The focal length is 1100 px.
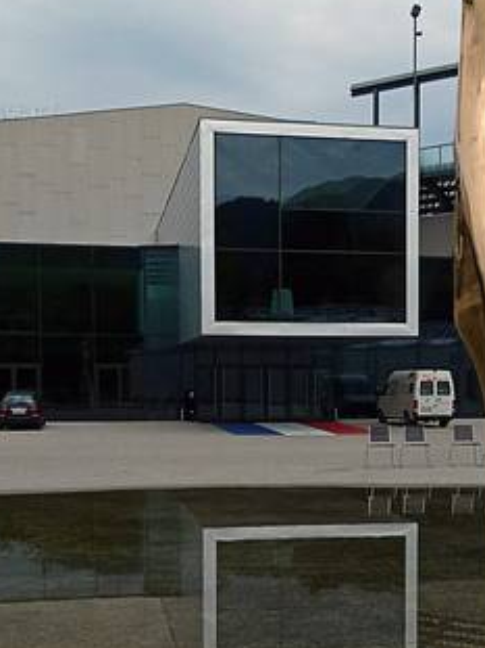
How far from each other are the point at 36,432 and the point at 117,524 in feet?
74.4

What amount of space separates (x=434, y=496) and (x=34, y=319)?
2946 cm

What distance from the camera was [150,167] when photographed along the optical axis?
5549 cm

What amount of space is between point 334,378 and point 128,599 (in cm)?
3687

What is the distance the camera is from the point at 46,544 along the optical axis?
40.2ft

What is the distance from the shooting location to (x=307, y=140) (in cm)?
3549

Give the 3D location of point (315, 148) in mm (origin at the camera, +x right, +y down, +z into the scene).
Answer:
(2333, -5545, 35452)

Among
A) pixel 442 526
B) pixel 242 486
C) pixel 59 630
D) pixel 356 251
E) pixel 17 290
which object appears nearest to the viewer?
pixel 59 630

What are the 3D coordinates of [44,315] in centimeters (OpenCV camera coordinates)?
(-775, -30, 4405)

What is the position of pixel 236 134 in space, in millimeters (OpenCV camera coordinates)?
(-173, -5868, 34849)

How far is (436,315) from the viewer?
1910 inches

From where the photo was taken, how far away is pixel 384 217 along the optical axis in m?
35.4

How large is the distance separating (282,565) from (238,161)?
82.9 feet

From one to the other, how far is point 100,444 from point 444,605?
21.3 meters

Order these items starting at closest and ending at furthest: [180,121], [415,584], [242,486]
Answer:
[415,584], [242,486], [180,121]

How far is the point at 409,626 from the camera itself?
26.5 ft

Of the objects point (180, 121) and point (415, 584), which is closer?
point (415, 584)

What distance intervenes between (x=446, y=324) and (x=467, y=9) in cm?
3799

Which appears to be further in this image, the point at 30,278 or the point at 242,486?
the point at 30,278

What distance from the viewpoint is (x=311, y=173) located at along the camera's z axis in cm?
3531

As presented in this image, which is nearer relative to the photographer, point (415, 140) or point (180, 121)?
point (415, 140)

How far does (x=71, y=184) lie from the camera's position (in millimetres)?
54851

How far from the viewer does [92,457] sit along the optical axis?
24755mm
